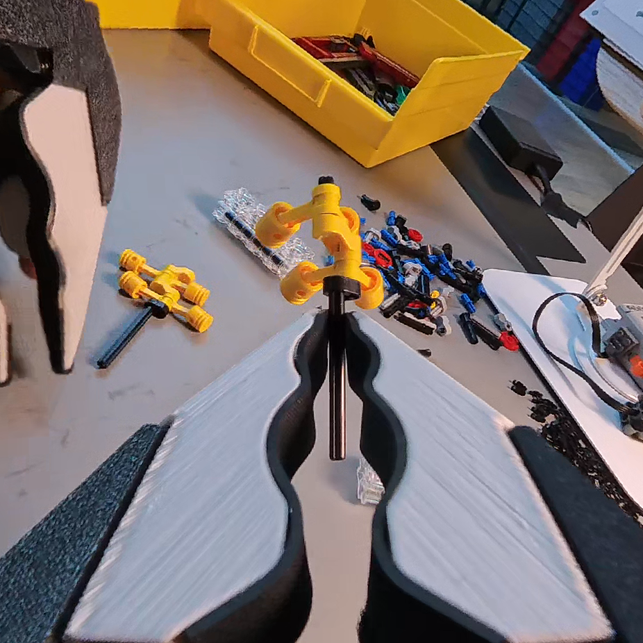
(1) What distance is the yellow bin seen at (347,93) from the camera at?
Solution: 46.0 centimetres
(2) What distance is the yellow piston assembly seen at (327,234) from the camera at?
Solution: 14.9 centimetres
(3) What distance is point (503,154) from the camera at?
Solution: 68.4 centimetres
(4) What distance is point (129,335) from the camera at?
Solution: 25.4 centimetres
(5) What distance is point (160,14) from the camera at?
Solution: 50.4 centimetres
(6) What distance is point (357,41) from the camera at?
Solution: 70.5 centimetres
